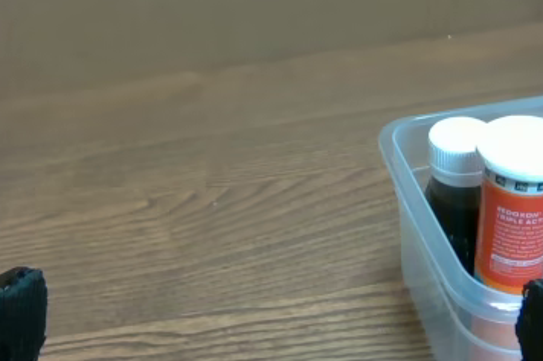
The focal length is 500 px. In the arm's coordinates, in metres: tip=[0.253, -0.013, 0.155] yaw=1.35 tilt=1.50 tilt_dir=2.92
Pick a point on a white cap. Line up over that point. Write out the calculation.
White cap: at (453, 134)
Going straight down, the gripper lands: below the image
Error right in the image: about 0.074 m
Error up in the image: about 0.125 m
Image right, in the arm's axes = (cos(yaw), sin(yaw)) = (cos(1.35), sin(1.35)) = (0.219, 0.976)
Image up, in the arm's axes = (-sin(yaw), cos(yaw)) = (-0.976, 0.219)
Move = error right * image right + error up * image up = 0.074 * (0.219, 0.976) + 0.125 * (-0.976, 0.219) = (-0.106, 0.100) m
Goal = tip + move = (0.253, -0.013) + (-0.106, 0.100) = (0.147, 0.087) m
Distance to move = sqrt((-0.106)^2 + 0.100^2) = 0.146 m
Lined up before the move (within 0.02 m)? 0.146 >= 0.02, so no
